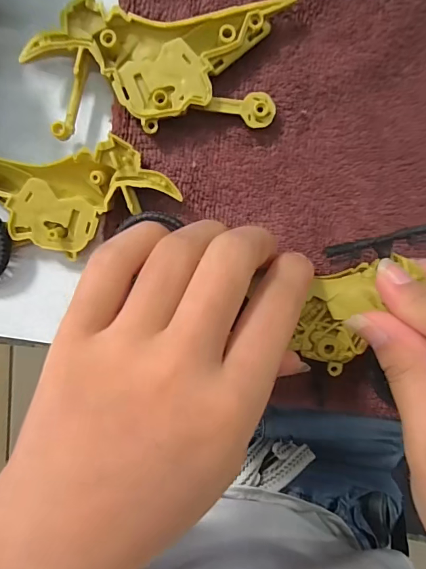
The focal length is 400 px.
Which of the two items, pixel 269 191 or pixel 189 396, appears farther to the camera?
pixel 269 191

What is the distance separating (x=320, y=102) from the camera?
0.173 metres

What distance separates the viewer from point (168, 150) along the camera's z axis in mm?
176

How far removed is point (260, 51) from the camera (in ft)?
0.566

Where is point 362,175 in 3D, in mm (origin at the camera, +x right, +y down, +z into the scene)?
(66, -48, 179)

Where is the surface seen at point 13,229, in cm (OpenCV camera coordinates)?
(-8.7, -2.4, 17.4)

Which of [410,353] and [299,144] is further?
[299,144]

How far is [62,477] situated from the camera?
116 mm

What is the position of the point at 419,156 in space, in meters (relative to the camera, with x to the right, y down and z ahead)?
(0.091, -0.056, 0.178)

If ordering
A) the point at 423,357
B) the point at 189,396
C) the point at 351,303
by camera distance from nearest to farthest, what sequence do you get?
the point at 189,396, the point at 423,357, the point at 351,303

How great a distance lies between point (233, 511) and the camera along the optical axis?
285mm

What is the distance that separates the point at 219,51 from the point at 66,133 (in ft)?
0.234

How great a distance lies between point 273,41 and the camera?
17.2 cm

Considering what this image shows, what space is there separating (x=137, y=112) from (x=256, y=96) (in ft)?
0.163

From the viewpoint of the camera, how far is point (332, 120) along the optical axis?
175mm

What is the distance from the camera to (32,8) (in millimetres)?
172

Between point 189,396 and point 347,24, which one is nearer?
point 189,396

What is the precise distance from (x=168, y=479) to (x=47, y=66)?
17.5 cm

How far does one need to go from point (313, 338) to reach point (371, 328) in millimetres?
27

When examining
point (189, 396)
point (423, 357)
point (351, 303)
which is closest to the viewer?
point (189, 396)

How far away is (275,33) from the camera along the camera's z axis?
0.561 ft

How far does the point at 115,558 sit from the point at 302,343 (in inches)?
4.06
